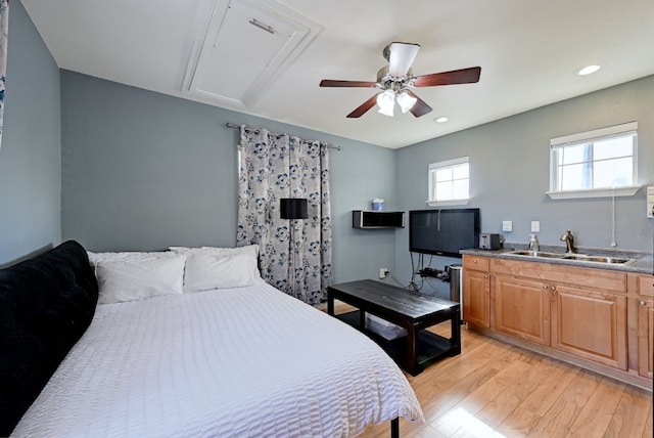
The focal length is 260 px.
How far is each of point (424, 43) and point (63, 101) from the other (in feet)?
9.73

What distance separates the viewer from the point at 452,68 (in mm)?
2150

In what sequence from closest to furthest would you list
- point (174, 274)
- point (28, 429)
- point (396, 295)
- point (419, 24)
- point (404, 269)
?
point (28, 429) → point (419, 24) → point (174, 274) → point (396, 295) → point (404, 269)

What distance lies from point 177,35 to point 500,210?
3646 millimetres

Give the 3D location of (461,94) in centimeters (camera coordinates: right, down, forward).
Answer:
(132, -122, 258)

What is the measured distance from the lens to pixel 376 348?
53.0 inches

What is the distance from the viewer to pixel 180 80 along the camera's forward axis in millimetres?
2402

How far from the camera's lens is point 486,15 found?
1.61 meters

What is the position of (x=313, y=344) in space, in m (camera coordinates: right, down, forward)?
(-0.07, 0.62, 1.31)

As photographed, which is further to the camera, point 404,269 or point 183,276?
point 404,269

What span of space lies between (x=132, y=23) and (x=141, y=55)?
0.38m

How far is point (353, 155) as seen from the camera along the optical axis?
4066 mm

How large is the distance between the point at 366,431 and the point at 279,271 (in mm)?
1968

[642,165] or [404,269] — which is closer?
[642,165]

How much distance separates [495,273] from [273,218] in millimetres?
2540

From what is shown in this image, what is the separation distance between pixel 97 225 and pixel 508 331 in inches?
158

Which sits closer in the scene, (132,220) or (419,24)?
(419,24)

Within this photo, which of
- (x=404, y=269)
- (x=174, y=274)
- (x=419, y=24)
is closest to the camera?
(x=419, y=24)

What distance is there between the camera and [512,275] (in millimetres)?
2609

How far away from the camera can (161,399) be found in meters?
0.93

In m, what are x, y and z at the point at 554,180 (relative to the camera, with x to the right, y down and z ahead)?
(2.45, -0.41, 2.83)

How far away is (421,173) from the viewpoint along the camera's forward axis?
13.7ft

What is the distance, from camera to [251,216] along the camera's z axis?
312 centimetres
